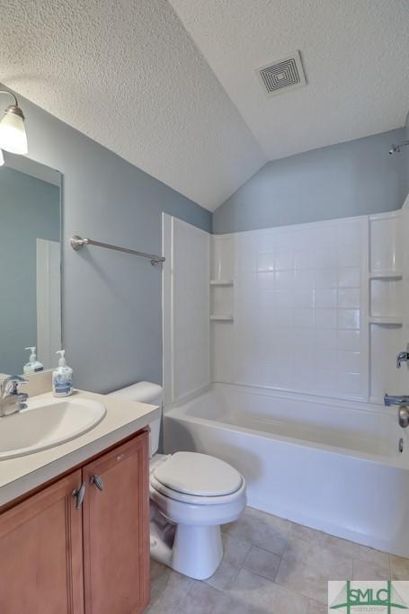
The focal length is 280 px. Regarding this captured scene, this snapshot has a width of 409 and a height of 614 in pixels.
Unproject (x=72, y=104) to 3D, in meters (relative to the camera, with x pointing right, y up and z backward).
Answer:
(-0.60, 0.92, -1.25)

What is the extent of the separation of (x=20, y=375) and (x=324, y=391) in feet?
6.74

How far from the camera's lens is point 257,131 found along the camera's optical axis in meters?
1.99

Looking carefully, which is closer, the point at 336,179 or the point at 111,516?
the point at 111,516

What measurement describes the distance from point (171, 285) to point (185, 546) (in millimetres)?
1507

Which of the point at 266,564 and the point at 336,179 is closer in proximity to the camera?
the point at 266,564

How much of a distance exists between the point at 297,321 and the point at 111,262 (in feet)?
5.10

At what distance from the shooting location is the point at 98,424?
0.90 meters

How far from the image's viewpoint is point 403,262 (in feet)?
6.24

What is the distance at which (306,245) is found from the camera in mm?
2266

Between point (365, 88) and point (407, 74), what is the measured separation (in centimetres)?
20

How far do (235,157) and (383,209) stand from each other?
117 centimetres

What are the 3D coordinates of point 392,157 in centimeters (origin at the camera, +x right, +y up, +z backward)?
(136, 108, -199)

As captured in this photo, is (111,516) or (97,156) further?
(97,156)

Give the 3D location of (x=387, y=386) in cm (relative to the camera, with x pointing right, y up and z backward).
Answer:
(133, -58, -201)

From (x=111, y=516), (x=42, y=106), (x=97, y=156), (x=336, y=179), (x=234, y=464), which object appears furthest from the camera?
(x=336, y=179)

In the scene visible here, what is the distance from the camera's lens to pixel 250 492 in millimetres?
1711

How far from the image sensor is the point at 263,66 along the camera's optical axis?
141 centimetres

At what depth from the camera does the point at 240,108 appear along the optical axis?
1730 millimetres

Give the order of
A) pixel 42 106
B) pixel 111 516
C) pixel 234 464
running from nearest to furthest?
pixel 111 516, pixel 42 106, pixel 234 464

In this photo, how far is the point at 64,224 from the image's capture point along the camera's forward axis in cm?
132

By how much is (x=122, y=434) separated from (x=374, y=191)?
7.53ft

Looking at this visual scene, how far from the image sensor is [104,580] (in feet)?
2.81
